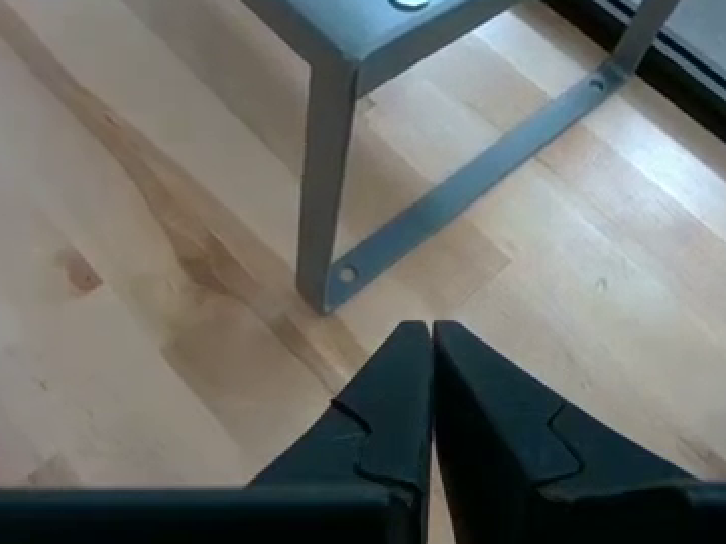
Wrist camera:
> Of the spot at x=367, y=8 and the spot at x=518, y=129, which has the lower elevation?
spot at x=518, y=129
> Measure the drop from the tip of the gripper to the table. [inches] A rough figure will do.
5
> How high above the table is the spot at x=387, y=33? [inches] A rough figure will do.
5
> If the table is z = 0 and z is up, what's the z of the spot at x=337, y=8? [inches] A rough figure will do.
5
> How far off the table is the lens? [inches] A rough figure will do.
9
